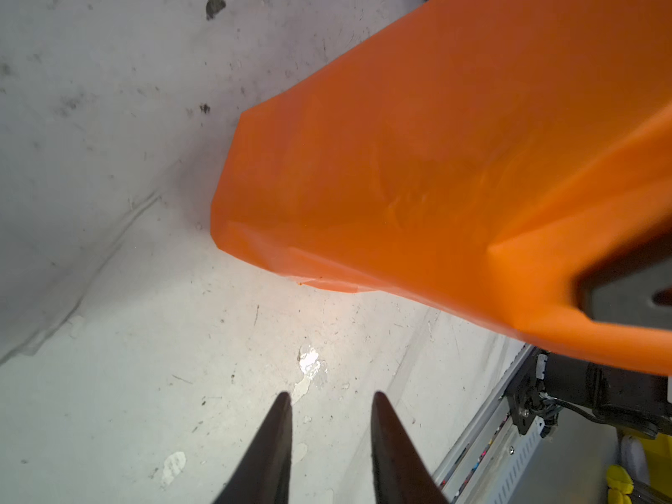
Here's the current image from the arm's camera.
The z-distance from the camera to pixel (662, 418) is 31.3 centimeters.
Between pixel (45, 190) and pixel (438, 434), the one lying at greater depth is pixel (438, 434).
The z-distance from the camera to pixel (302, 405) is 21.6 centimeters.
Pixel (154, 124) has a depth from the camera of 16.9 centimeters.
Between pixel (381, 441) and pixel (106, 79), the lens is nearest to pixel (381, 441).
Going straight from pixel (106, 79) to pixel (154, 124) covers 3.0 centimeters.
